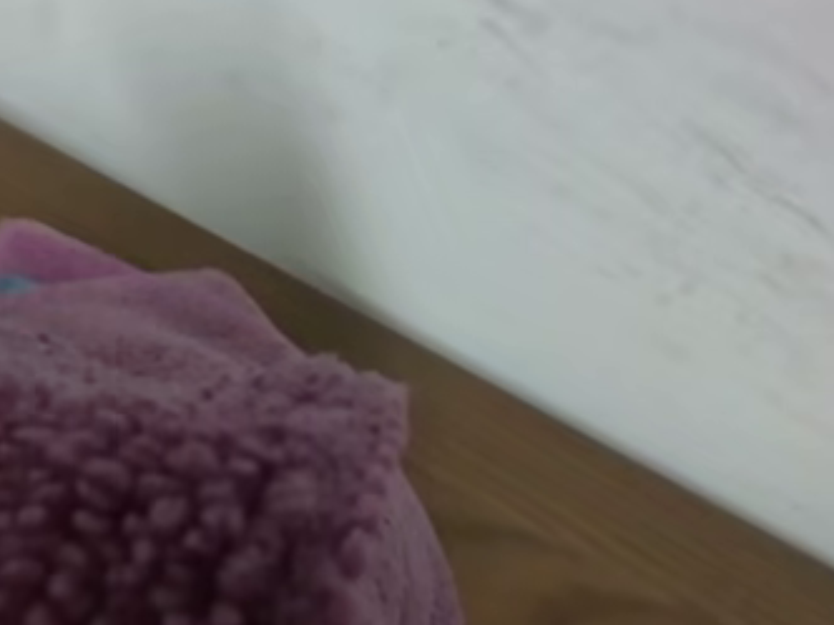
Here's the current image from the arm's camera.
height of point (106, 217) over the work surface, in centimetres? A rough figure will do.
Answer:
0 cm
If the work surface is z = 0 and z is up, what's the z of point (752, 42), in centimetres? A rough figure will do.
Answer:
19 cm
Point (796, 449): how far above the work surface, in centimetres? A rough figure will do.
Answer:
5 cm
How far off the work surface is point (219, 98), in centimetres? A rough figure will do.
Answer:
5 cm
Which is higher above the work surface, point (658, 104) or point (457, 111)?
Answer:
Point (658, 104)
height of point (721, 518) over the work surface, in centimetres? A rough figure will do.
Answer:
0 cm
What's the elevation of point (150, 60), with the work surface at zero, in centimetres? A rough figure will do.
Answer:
5 cm
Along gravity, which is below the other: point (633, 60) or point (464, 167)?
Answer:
Point (464, 167)
